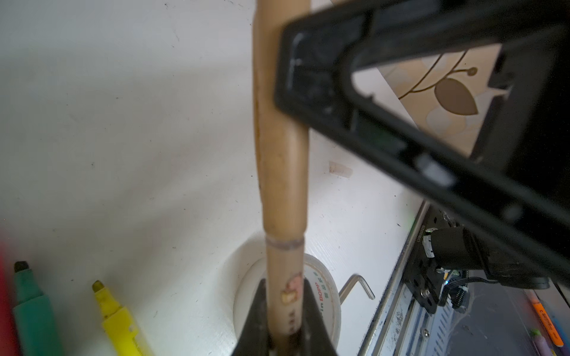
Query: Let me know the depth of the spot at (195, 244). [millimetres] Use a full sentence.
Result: From where the picture was taken, the spot at (195, 244) is about 192 millimetres away.
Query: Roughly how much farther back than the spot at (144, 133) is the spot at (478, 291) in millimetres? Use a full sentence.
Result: The distance from the camera to the spot at (478, 291) exceeds that to the spot at (144, 133) by 186 millimetres.
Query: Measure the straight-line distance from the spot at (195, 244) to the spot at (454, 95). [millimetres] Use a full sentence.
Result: The direct distance between the spot at (195, 244) and the spot at (454, 95) works out to 628 millimetres.
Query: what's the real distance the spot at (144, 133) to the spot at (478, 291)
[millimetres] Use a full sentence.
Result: The segment joining the spot at (144, 133) and the spot at (478, 291) has a length of 607 millimetres.
